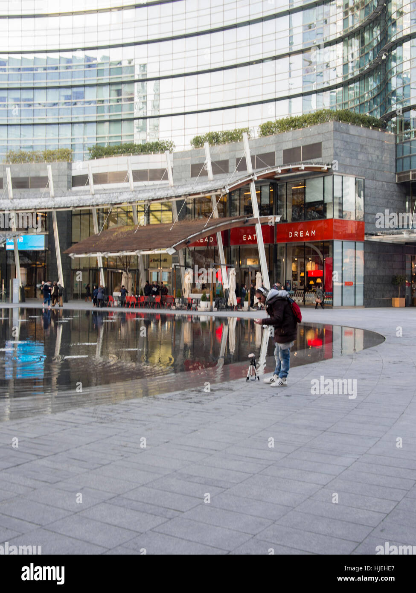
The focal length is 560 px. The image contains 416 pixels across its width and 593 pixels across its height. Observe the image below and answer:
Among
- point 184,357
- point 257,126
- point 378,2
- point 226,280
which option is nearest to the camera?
point 184,357

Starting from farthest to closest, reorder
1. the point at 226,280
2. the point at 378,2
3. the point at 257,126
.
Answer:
the point at 257,126 → the point at 378,2 → the point at 226,280

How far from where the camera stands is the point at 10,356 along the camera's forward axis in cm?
1368

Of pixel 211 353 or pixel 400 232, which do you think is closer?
pixel 211 353

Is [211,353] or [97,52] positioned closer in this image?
[211,353]

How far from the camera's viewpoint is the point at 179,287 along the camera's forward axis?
49781mm

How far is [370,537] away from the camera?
379 centimetres

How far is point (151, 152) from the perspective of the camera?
5259 cm

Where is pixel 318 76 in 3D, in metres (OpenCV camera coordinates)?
(12.53, -25.04, 63.81)

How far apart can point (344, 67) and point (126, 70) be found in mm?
27571

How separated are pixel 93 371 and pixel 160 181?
4193 centimetres

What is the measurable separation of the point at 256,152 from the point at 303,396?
131 ft

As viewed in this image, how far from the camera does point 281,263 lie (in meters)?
44.6

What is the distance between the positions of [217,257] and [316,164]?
11.7 metres

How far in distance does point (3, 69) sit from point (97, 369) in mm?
77019

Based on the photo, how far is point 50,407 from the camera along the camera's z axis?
803 cm

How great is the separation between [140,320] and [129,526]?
24.5 metres

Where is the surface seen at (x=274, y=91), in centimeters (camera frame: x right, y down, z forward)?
(766, -2364, 6450)

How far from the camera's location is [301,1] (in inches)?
2378

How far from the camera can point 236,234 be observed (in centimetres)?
4731

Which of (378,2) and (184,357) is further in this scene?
(378,2)

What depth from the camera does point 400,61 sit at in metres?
47.7

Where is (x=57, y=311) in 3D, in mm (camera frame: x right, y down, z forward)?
(-9572, 938, 35719)
